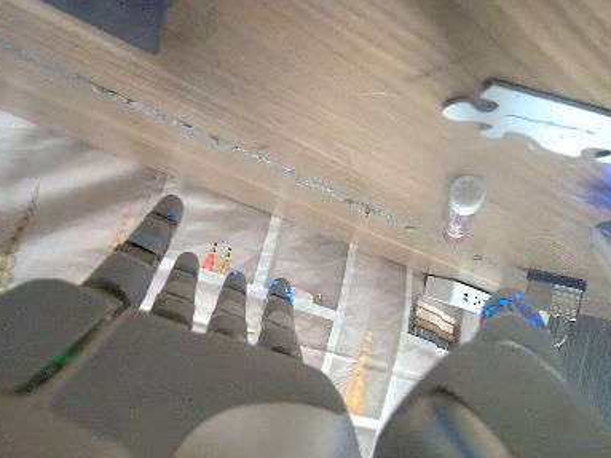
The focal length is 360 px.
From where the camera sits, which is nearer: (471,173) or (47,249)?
(471,173)

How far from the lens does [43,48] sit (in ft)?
0.667

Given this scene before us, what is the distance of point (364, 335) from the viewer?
0.678 meters

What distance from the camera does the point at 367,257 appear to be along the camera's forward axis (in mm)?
688

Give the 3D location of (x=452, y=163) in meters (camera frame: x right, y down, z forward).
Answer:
(0.079, -0.032, 0.203)

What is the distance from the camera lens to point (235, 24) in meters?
0.136

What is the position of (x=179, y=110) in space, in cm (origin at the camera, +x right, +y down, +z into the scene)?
(-8.7, -7.5, 24.2)

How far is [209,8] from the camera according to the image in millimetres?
131

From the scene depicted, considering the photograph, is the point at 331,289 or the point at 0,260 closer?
the point at 0,260

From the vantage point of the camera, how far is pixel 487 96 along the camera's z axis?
0.451 feet

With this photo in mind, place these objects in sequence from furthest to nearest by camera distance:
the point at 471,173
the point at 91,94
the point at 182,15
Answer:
the point at 91,94 → the point at 471,173 → the point at 182,15

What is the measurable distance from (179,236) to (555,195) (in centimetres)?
44.3

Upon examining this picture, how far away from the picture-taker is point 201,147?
1.034ft

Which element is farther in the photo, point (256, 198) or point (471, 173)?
point (256, 198)

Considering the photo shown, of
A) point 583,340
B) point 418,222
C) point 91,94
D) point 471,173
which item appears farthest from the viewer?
point 583,340

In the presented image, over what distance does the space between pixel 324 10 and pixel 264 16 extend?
0.077ft

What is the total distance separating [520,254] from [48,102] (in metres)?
0.460

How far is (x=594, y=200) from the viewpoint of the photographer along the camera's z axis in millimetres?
198

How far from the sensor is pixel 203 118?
24.2 cm

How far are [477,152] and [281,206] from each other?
0.336 meters

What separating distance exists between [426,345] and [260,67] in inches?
28.06

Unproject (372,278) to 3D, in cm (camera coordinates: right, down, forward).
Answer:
(12.5, 8.9, 69.2)

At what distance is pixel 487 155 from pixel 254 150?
0.534 feet
